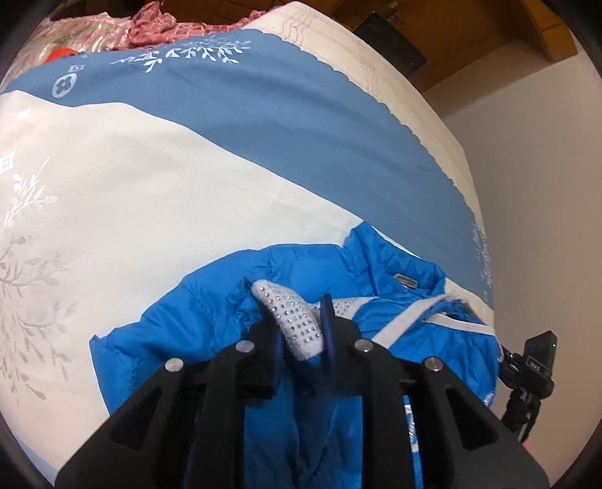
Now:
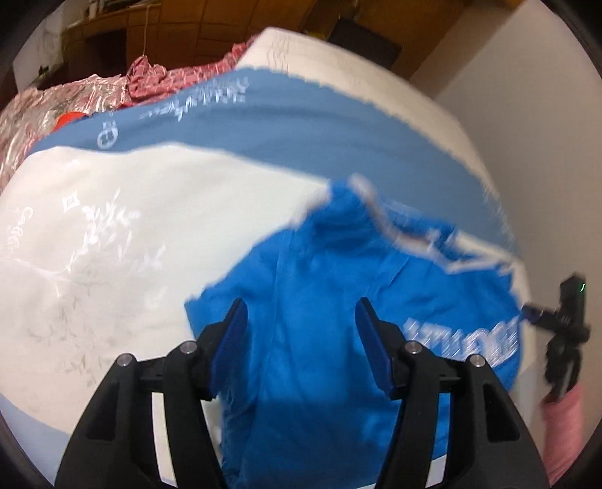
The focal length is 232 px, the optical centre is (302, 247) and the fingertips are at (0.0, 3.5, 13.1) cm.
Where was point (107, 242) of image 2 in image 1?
[19, 229]
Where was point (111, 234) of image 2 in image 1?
[25, 219]
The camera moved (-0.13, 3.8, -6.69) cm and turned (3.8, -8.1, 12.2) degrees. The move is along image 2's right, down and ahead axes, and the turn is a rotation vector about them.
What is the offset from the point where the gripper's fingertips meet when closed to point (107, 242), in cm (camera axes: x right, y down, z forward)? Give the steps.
Same point in image 1: (19, 229)
Lens distortion: too large to triangulate
Depth by eye ≈ 16.1 cm
Right of the camera ≈ -18.6 cm
Down from the camera ≈ -0.5 cm
Offset = (right, down, depth) - fingertips = (-18.6, -0.5, 16.1) - (0.0, 3.5, 13.1) = (-18.6, -4.0, 3.0) cm
Between the fingers? no
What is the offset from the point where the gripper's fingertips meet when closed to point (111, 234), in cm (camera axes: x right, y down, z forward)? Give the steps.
Same point in image 1: (25, 219)
Lens distortion: too large to triangulate
Depth by eye ≈ 16.6 cm
Right of the camera ≈ -18.4 cm
Down from the camera ≈ -1.3 cm
Offset = (right, down, depth) - fingertips = (-18.4, -1.3, 16.6) - (0.0, 3.5, 13.1) = (-18.4, -4.8, 3.5) cm
Between the fingers? no
